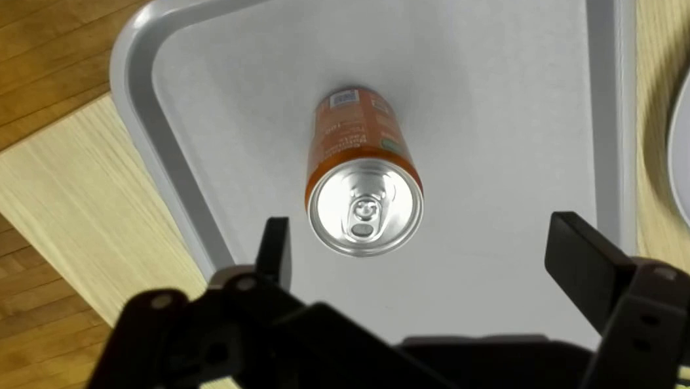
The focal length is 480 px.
- what depth is the spot at pixel (126,163) at
- It's roughly 32.2 centimeters from the lens.
- what depth is the spot at pixel (470,292) at
- It's roughly 38.4 centimeters from the lens.
- what depth is the spot at pixel (0,100) at
- It's roughly 101.6 centimeters from the lens.
- what depth is the spot at pixel (460,109) at
- It's roughly 31.0 centimeters from the lens.
- what depth is the spot at pixel (331,106) at
- It's roughly 27.8 centimeters from the lens.
- what depth is the spot at pixel (359,142) at
- It's roughly 22.4 centimeters from the lens.
